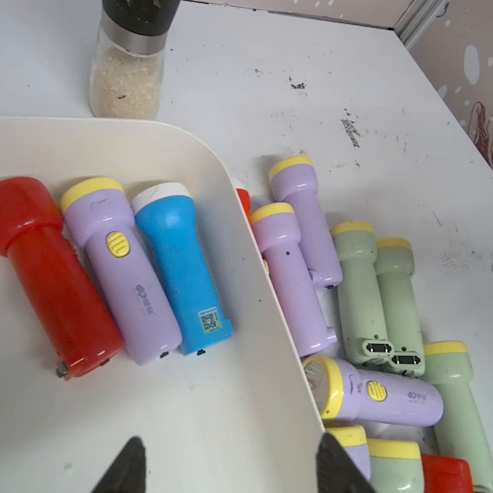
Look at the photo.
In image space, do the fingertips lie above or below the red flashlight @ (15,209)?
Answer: Below
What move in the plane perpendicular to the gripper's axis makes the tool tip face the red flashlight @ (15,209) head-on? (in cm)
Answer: Left by 13.1 cm, up by 1.8 cm
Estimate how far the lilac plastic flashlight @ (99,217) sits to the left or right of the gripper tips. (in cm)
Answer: Left by 8.6 cm
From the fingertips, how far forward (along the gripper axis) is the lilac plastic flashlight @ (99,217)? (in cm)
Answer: Approximately 14.9 cm
